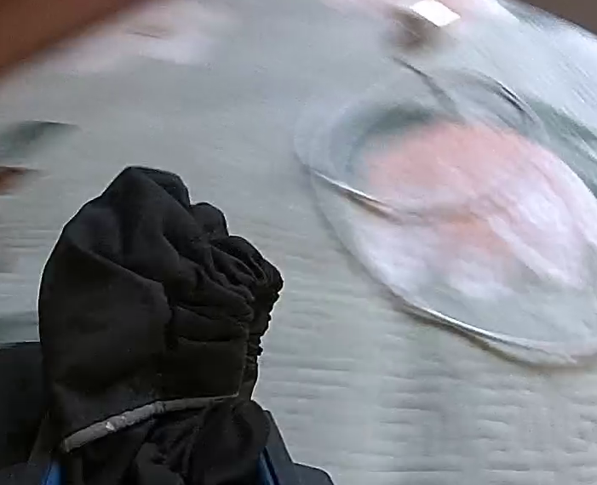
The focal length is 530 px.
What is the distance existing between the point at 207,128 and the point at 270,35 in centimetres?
16.5

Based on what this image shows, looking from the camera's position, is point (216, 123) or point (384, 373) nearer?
point (384, 373)

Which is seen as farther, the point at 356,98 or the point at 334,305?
the point at 356,98

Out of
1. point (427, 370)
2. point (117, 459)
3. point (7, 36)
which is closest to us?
point (117, 459)

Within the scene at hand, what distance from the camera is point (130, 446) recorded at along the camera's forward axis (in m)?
0.096

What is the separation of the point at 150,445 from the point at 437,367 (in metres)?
0.179

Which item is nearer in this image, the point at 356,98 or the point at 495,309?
the point at 495,309

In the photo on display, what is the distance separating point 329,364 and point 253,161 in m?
0.164

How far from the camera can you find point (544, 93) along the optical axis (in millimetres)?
398

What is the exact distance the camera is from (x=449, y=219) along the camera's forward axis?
31.0 centimetres

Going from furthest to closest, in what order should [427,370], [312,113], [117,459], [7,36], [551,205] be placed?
[7,36]
[312,113]
[551,205]
[427,370]
[117,459]

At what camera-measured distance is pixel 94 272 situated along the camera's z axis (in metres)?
0.108

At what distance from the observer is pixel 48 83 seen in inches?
19.13

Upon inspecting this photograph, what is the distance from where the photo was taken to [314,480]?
9.2 centimetres

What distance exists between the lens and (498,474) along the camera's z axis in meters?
0.207

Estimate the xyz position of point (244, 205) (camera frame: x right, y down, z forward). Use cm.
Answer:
(-3.3, -2.3, 32.8)

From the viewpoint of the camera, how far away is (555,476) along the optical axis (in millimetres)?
203

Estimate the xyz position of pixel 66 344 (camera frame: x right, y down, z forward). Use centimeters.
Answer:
(-4.9, 2.1, 10.1)

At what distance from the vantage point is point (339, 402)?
23.6 centimetres

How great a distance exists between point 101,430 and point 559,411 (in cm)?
21.8

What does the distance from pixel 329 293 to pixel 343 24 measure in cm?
33.5

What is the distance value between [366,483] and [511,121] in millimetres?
289

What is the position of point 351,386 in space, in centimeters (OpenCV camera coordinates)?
(2.7, 6.7, 24.1)
